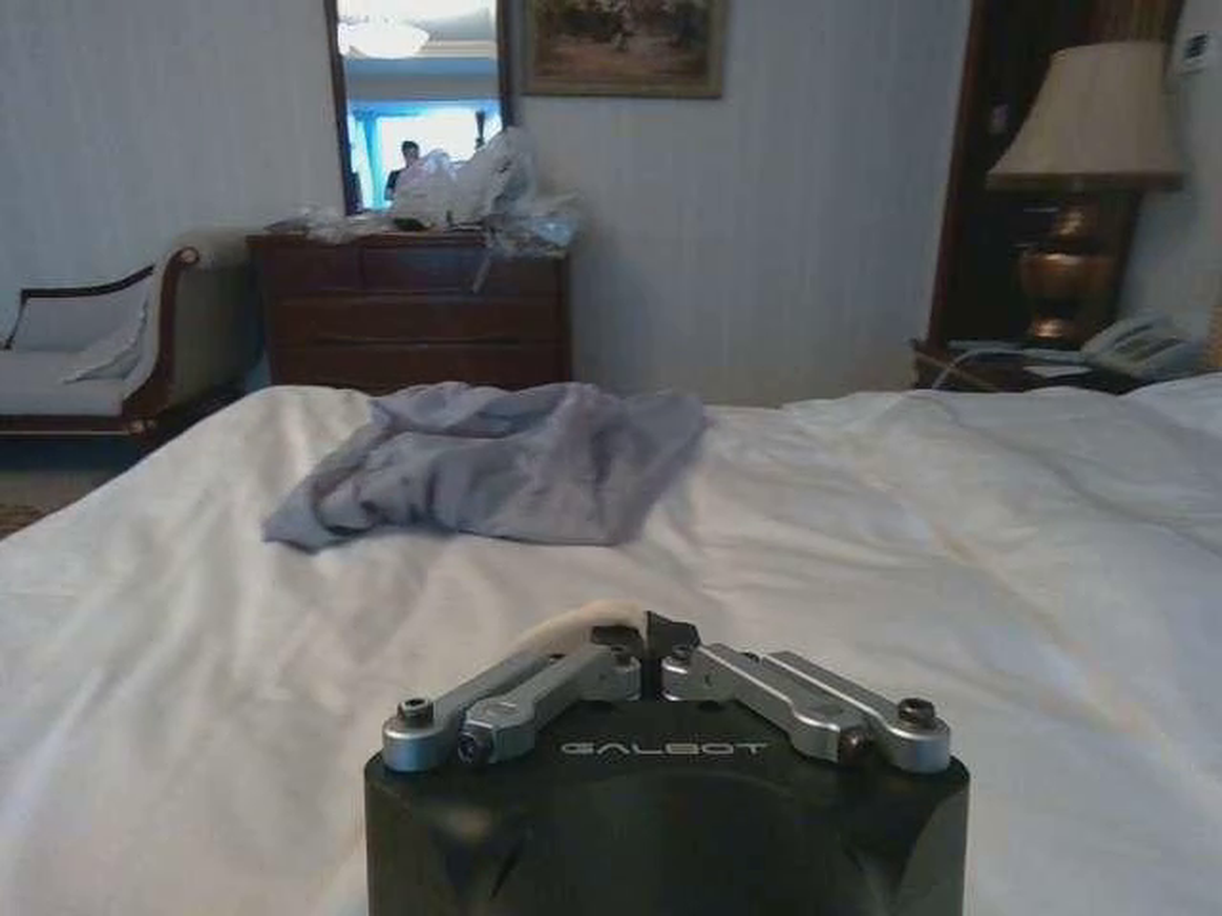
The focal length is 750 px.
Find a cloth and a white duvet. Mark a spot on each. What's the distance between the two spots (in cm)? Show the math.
Cloth: at (554, 462), depth ≈ 89.2 cm
White duvet: at (1003, 558), depth ≈ 71.6 cm
Offset across the image ≈ 45.1 cm
Depth offset = 89.2 - 71.6 = 17.6 cm
Distance = √(offset across the image² + depth offset²) = √(45.1² + 17.6²) = 48.4 cm
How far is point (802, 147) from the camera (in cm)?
306.3
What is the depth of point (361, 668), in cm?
57.8
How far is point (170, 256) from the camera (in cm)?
244.5
